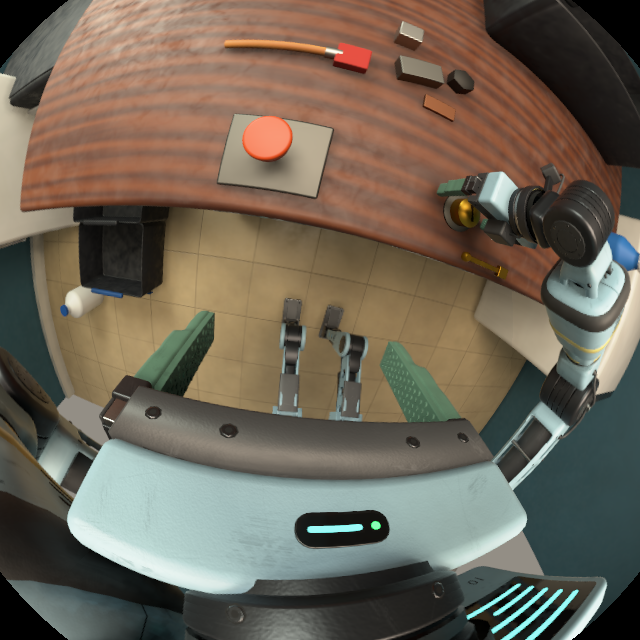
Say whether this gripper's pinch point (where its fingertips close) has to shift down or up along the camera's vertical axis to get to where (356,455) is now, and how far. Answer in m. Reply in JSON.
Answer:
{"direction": "down", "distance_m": 0.021}

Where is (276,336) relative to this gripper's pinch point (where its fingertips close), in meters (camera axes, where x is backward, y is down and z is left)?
(-1.204, 0.079, 0.232)

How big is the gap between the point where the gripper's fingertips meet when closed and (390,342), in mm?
57

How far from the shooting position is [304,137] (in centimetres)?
27.7

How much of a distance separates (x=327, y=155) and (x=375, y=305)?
1.092 meters

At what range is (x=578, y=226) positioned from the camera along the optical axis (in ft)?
0.374

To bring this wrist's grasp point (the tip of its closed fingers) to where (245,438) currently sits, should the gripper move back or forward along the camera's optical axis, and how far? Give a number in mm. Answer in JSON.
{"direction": "back", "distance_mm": 100}

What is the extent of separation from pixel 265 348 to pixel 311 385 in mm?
387

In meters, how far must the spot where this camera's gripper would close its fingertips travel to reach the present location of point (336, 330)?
0.963

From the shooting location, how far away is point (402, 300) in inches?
52.52

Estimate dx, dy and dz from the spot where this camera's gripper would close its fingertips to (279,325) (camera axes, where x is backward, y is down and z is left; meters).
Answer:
(-1.178, 0.017, 0.210)

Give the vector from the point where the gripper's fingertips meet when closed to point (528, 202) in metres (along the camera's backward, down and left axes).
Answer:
(-0.024, -0.141, -0.237)

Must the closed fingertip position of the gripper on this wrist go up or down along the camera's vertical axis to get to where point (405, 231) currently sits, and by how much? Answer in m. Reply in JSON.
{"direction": "up", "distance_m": 0.152}

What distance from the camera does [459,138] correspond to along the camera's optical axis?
0.942 ft

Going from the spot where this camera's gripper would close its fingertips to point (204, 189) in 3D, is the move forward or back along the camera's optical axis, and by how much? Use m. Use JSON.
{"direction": "forward", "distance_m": 0.147}

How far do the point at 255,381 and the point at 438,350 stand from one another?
1.214m

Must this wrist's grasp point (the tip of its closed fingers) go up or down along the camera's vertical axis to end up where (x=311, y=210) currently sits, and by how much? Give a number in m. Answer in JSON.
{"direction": "up", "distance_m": 0.171}

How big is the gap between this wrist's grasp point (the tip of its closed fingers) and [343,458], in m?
0.102

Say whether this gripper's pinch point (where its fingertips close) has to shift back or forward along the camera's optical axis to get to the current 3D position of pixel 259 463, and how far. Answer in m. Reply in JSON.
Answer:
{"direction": "back", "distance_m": 0.105}

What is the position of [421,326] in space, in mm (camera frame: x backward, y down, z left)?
(-1417, 40, -622)
